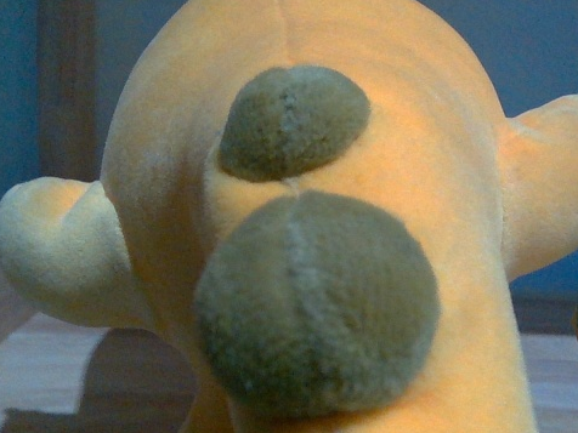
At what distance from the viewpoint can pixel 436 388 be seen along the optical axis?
0.180ft

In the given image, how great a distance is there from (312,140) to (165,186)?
0.153 feet

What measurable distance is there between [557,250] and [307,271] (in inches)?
3.79

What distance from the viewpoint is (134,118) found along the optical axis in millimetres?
113

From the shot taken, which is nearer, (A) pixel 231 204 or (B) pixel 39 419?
(A) pixel 231 204

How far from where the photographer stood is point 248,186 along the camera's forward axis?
0.218 feet

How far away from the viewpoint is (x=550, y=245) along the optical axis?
0.120 metres

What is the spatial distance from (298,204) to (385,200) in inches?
0.46

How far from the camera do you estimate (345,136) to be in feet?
0.212

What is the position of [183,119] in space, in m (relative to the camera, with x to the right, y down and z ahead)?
(-0.021, -0.020, 0.100)

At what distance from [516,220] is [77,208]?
108 mm

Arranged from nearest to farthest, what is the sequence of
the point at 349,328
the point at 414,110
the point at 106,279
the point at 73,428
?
the point at 349,328 → the point at 414,110 → the point at 106,279 → the point at 73,428

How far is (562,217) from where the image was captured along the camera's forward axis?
0.383ft

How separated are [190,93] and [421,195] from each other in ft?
0.192

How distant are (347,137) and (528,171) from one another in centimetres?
7.2

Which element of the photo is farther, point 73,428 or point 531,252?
point 73,428

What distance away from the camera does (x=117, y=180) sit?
0.381 feet

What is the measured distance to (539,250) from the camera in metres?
0.120

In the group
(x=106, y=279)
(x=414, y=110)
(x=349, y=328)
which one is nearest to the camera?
(x=349, y=328)

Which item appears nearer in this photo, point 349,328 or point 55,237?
point 349,328

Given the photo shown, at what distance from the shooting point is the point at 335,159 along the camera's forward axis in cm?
6.5

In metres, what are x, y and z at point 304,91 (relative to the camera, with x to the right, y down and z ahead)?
(0.002, -0.016, 0.064)

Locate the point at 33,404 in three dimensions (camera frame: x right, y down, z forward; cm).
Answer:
(-12.4, 9.2, 23.7)
